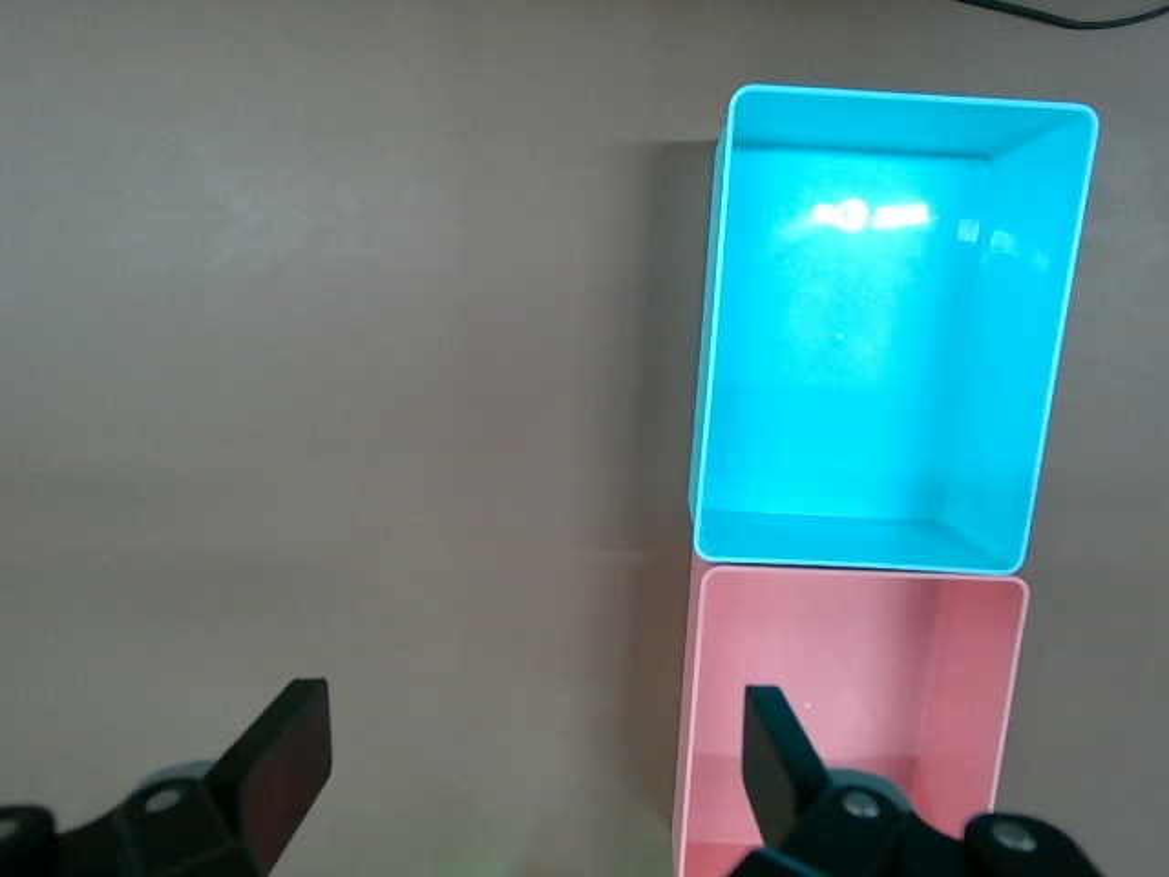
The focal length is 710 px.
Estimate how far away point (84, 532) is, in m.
0.60
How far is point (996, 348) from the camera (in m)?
0.54
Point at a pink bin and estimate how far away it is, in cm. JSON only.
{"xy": [890, 665], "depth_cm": 62.2}
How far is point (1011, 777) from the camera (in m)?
0.64
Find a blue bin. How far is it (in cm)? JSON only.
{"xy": [895, 232], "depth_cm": 56.3}
